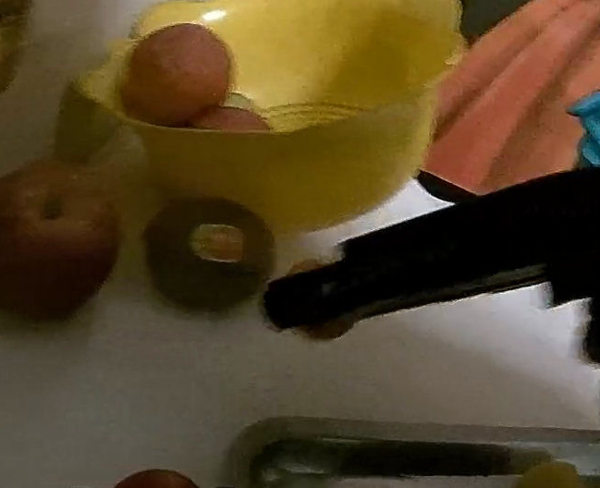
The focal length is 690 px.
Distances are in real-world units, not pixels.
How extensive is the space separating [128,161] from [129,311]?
142 mm

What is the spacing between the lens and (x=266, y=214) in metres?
0.361

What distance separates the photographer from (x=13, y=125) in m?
0.299

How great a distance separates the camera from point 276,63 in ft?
1.541

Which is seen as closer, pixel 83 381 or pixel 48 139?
pixel 83 381

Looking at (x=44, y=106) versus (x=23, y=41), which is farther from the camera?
(x=44, y=106)

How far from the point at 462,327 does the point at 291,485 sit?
0.625ft

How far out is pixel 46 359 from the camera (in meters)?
0.277

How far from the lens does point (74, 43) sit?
13.53 inches

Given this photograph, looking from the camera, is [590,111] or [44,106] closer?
[44,106]

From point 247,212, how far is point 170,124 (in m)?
0.079

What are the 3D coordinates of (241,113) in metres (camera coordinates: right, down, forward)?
(-0.032, -0.075, 0.389)

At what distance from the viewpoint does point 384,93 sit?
44.9cm

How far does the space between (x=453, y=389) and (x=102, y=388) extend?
7.65 inches

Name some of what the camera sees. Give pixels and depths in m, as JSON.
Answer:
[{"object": "metal tray", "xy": [331, 454], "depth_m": 0.284}]

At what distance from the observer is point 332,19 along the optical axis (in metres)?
0.456

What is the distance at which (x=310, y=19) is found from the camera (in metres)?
0.460

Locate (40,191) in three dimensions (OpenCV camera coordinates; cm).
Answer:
(-10.9, -2.4, 27.7)
